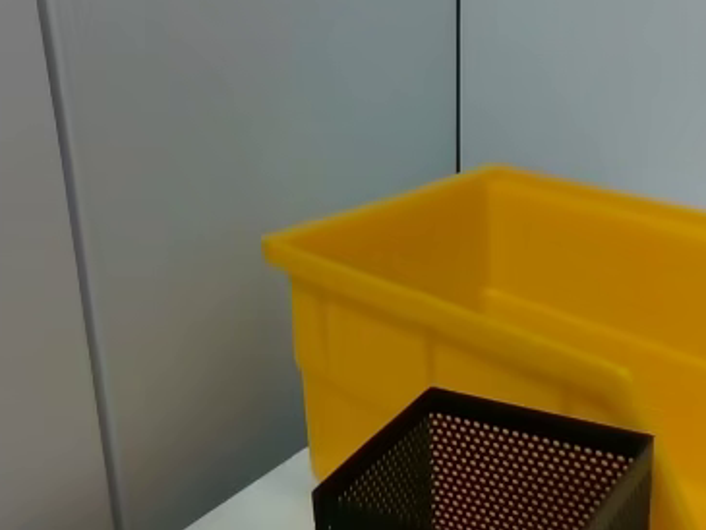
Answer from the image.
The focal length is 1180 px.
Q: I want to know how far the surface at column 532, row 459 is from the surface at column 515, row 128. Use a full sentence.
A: The real-world distance between the surface at column 532, row 459 and the surface at column 515, row 128 is approximately 473 mm.
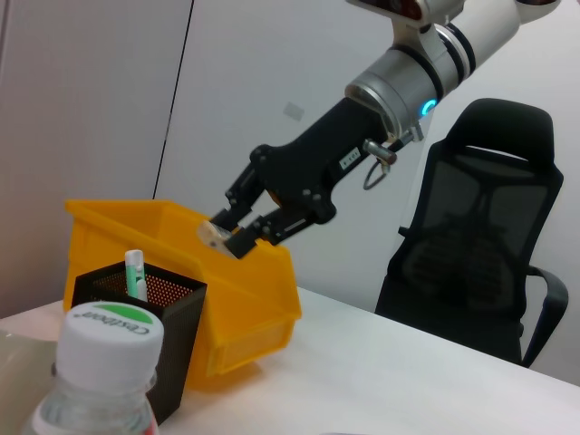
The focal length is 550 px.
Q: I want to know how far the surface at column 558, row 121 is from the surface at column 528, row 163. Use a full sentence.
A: The real-world distance between the surface at column 558, row 121 and the surface at column 528, row 163 is approximately 358 mm.
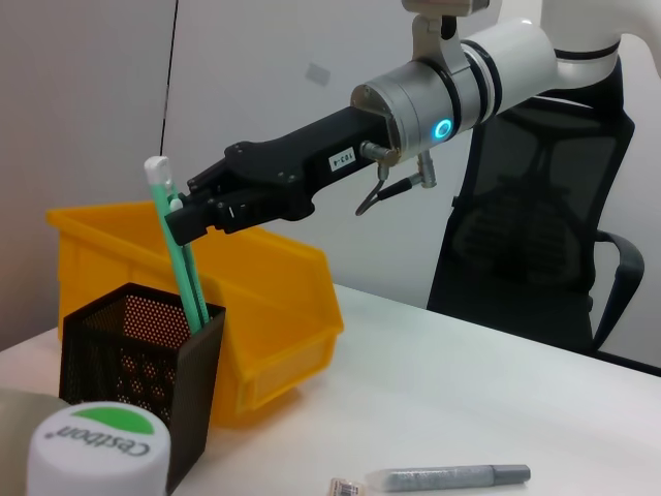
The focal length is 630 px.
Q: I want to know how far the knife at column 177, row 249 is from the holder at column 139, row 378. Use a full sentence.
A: The real-world distance between the knife at column 177, row 249 and the holder at column 139, row 378 is approximately 78 mm.
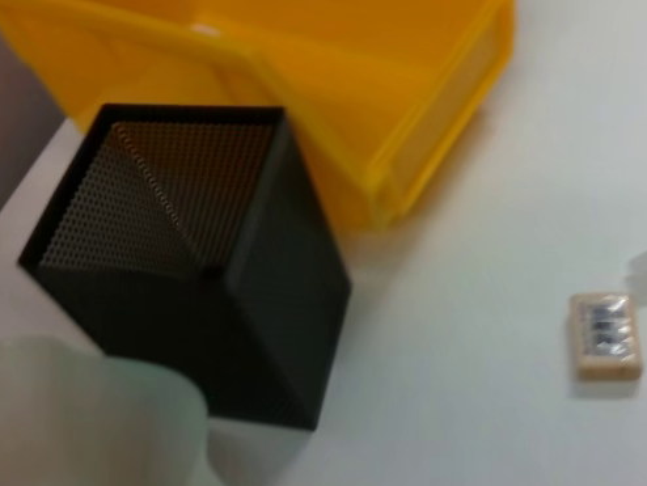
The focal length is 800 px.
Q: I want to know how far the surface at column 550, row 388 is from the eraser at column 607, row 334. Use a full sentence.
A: The real-world distance between the surface at column 550, row 388 and the eraser at column 607, row 334 is approximately 29 mm.
